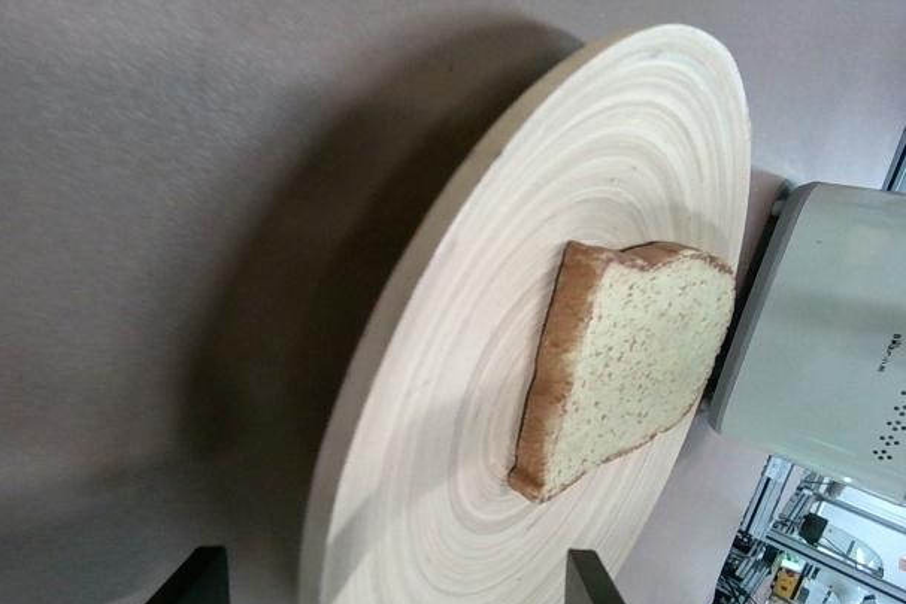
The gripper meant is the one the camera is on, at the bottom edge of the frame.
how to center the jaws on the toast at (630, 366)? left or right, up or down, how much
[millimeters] 97mm right and 53mm up.
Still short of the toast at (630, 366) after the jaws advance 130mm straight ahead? No
